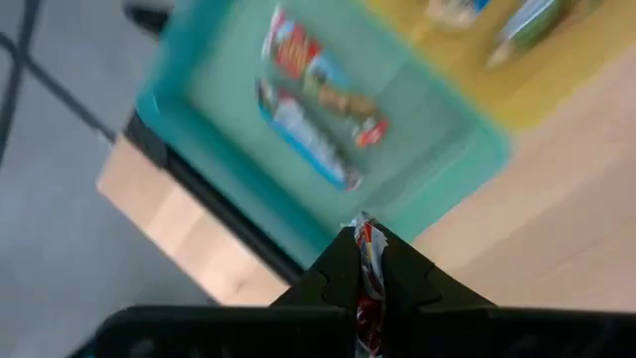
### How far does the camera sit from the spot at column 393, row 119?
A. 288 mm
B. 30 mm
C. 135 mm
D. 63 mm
A.

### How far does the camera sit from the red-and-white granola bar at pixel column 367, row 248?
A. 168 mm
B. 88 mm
B.

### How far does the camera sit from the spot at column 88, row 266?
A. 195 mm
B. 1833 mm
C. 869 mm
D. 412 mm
B.

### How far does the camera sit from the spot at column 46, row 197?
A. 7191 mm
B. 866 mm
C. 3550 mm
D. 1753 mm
D.

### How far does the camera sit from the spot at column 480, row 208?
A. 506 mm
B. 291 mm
B.

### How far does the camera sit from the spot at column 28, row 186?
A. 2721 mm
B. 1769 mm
B.

